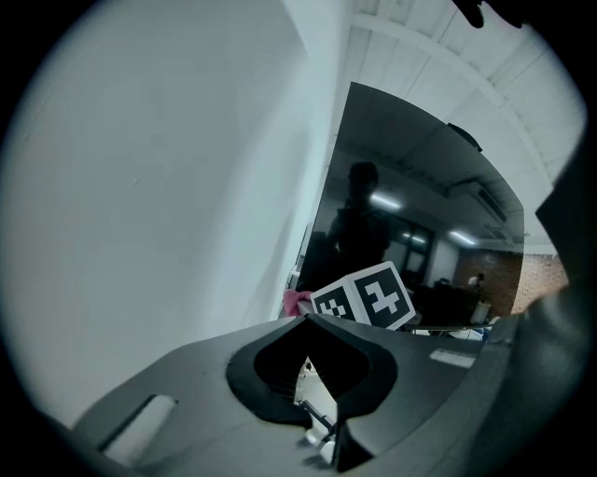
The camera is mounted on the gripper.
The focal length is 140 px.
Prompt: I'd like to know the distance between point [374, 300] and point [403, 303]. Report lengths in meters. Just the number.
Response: 0.039

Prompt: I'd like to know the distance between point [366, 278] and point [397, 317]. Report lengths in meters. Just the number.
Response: 0.053

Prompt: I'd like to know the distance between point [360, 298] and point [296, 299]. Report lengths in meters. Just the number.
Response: 0.177

